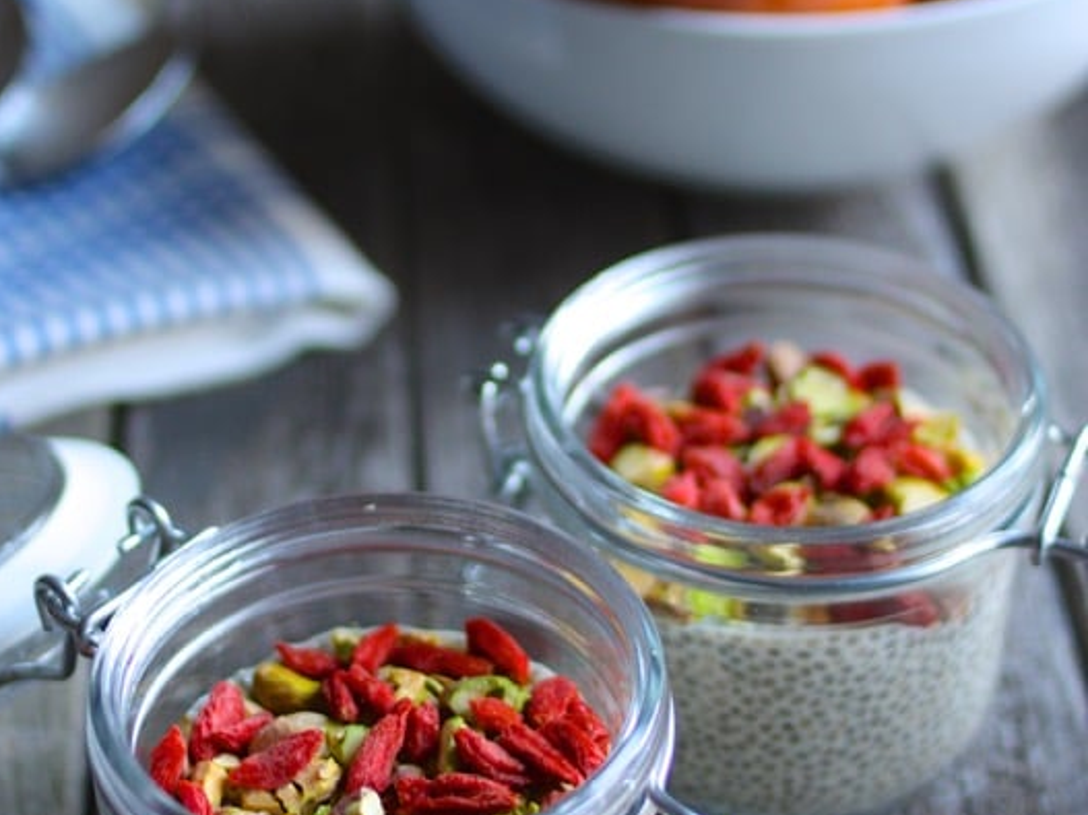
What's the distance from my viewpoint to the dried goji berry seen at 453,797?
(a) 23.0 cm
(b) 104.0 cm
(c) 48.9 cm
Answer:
(c) 48.9 cm
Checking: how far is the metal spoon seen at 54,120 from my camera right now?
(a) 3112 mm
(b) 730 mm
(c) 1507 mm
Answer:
(b) 730 mm
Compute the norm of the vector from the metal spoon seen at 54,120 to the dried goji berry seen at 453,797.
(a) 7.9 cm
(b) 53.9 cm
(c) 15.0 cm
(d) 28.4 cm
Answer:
(d) 28.4 cm
